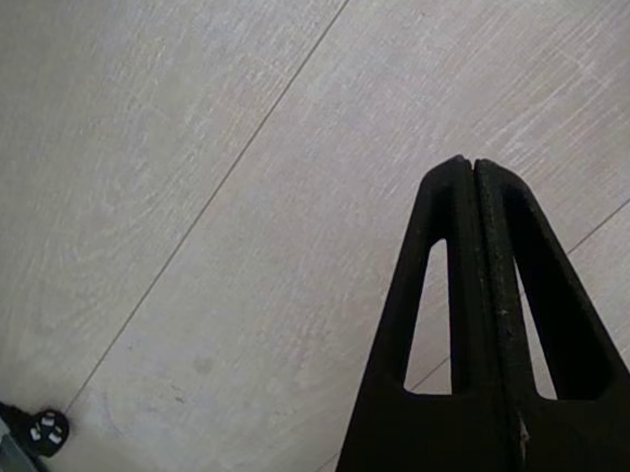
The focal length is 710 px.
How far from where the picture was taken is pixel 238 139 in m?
0.45

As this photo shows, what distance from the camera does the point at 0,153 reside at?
0.52 metres

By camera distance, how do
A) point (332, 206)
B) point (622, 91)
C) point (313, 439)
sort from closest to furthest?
point (622, 91) < point (332, 206) < point (313, 439)

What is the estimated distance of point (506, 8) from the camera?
0.35 meters

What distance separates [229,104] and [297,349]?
0.642 feet

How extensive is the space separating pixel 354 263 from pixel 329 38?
15.5cm

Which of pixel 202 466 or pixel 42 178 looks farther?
pixel 202 466

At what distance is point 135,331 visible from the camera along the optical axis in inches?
22.83

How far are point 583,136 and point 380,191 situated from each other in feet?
0.42

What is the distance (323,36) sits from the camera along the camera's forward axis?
0.40 m

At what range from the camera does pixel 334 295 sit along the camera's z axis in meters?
0.50

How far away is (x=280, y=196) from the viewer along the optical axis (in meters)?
0.47

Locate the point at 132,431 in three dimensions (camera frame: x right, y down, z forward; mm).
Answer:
(-157, 170, 651)

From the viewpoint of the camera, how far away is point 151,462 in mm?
669

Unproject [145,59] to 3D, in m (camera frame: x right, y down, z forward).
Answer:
(-0.101, -0.108, 0.442)

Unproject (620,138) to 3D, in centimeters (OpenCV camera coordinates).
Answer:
(16.7, -5.3, 36.8)

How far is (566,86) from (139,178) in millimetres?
287

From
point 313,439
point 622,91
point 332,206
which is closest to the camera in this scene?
point 622,91

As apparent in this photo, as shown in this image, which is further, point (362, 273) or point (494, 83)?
point (362, 273)

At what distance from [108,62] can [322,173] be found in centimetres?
14.8

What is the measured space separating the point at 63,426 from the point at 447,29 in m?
0.49

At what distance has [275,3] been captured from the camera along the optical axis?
1.292 feet

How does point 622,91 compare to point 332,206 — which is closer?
point 622,91
